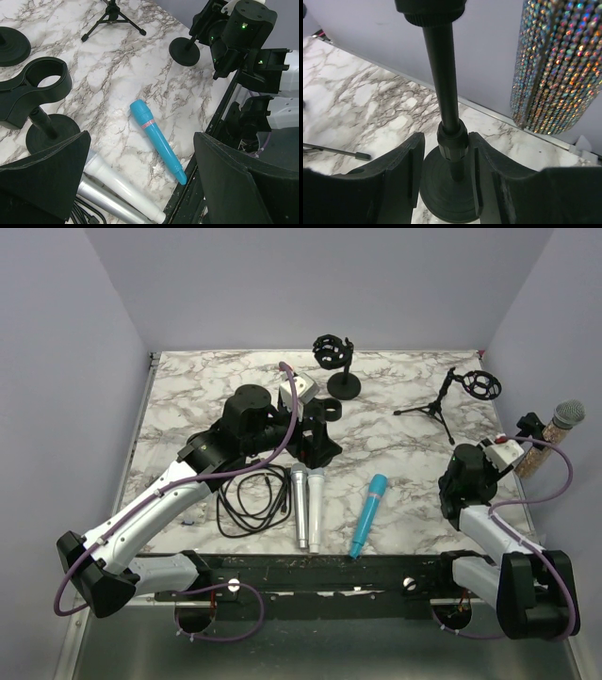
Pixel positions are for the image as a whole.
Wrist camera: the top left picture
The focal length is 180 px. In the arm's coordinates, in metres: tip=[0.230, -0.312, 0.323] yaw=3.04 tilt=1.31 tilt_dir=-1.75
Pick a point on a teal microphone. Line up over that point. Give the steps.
Teal microphone: pixel (156, 137)
Spot straight below the gripper: (111, 173)
Error right in the picture ~ 0.101 m
Error up in the picture ~ 0.088 m
Picture right, in the arm's axes = (cos(yaw), sin(yaw)) = (cos(3.04), sin(3.04)) = (-0.995, 0.101)
Picture up, in the arm's axes = (-sin(yaw), cos(yaw)) = (-0.101, -0.995)
Move = error right * picture right + error up * picture up = 0.101 * (-0.995, 0.101) + 0.088 * (-0.101, -0.995) = (-0.109, -0.077) m
Goal = tip + move = (0.230, -0.312) + (-0.109, -0.077) = (0.121, -0.389) m
Distance to move = sqrt((-0.109)**2 + (-0.077)**2) = 0.133 m
Already lined up (within 0.02 m)? 0.133 >= 0.02, so no
